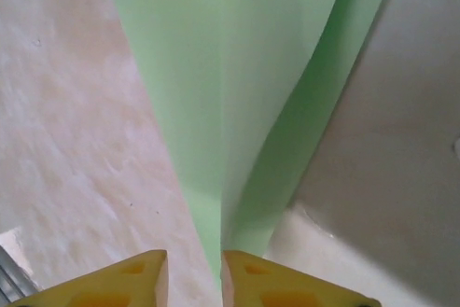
| tool tip to the paper at 240,42 (inches) | 2.5 |
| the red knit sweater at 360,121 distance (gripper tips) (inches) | Not found. |
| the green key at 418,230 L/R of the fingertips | Not in the image. |
